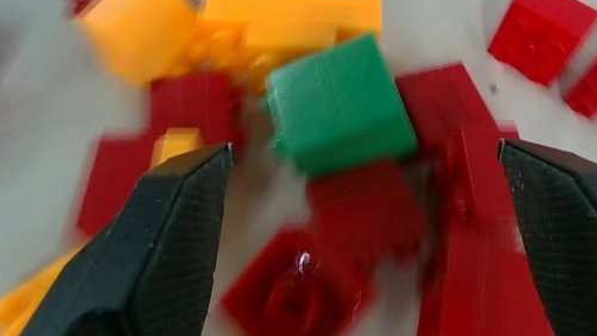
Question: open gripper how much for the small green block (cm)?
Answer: 3.9 cm

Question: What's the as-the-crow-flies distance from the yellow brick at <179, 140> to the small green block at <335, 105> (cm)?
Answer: 4.6 cm

